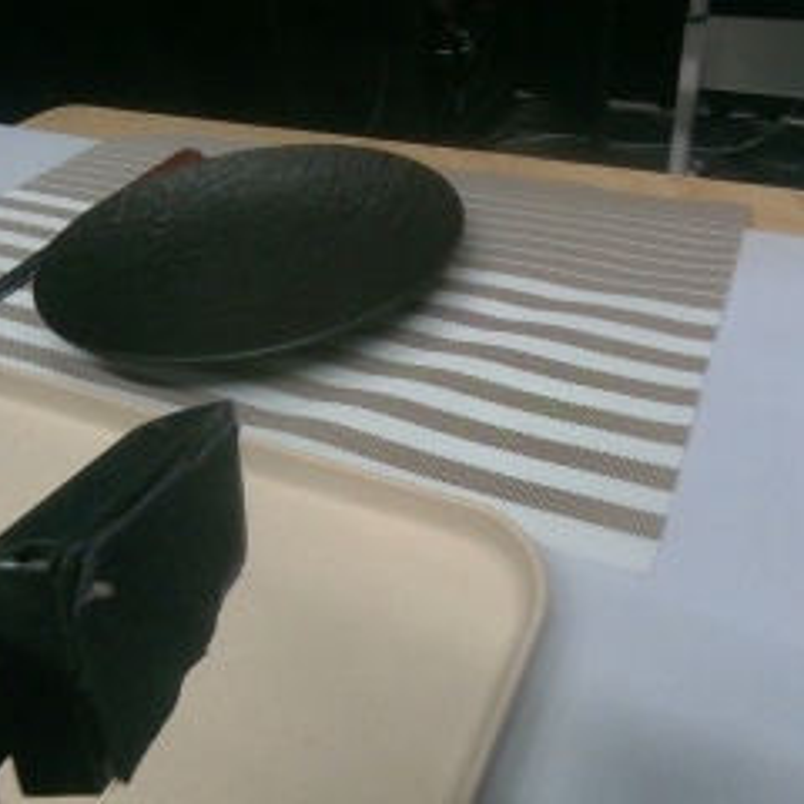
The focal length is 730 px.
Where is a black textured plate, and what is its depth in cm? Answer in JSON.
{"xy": [249, 256], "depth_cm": 37.5}
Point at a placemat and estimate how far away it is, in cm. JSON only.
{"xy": [514, 396], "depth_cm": 29.5}
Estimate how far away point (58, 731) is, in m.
0.06
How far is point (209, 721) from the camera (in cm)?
19.9
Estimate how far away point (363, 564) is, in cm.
23.5
